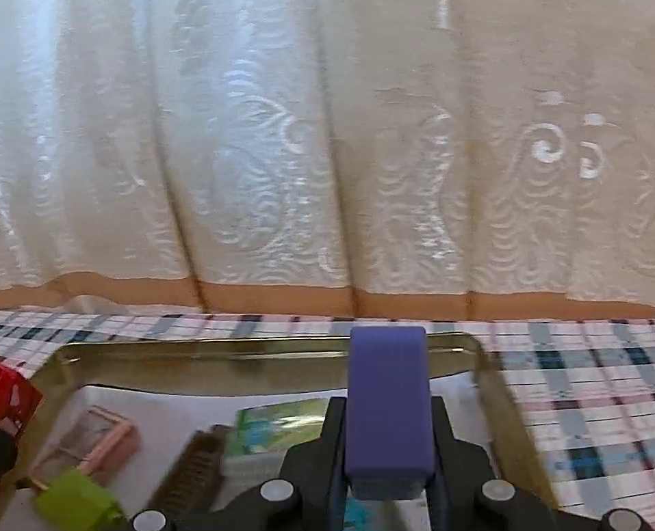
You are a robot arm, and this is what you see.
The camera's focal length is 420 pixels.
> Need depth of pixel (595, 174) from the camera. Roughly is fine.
The depth is 27 cm.
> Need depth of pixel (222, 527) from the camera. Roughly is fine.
The depth is 7 cm.
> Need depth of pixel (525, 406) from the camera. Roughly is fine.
The depth is 24 cm.
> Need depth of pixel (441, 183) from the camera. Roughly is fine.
The depth is 31 cm.
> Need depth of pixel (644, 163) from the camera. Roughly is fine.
The depth is 26 cm.
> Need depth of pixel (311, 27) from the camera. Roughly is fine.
The depth is 27 cm.
